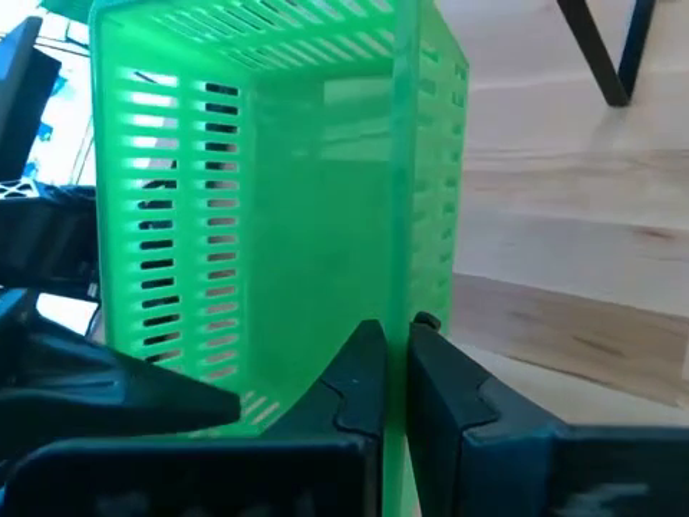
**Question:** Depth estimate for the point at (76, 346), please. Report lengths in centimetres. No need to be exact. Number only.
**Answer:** 15

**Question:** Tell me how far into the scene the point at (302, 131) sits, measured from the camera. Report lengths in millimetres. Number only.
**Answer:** 181

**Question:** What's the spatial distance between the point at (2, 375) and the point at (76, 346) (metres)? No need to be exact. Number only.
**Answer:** 0.02

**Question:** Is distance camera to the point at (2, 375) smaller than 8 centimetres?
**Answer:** No

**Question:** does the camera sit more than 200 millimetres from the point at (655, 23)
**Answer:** Yes

